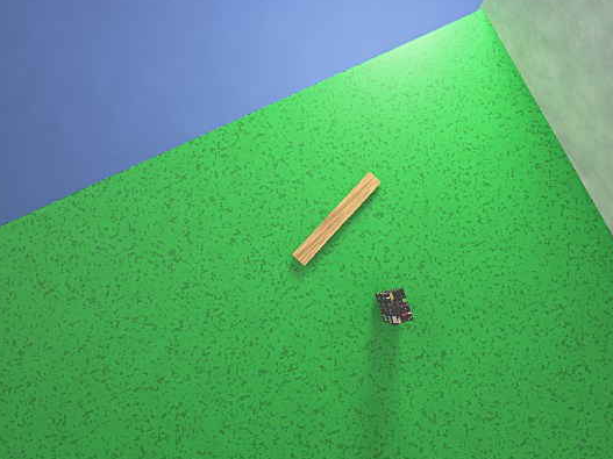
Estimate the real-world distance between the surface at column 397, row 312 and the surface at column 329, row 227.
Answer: About 242 millimetres.
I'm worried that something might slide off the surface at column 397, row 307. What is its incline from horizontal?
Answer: About 1 deg.
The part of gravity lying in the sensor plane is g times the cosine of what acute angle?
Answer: About 84 deg.
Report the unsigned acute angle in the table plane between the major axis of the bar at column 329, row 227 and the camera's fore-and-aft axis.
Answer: About 40 deg.
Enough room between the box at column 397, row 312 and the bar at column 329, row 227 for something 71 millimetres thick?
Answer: Yes.
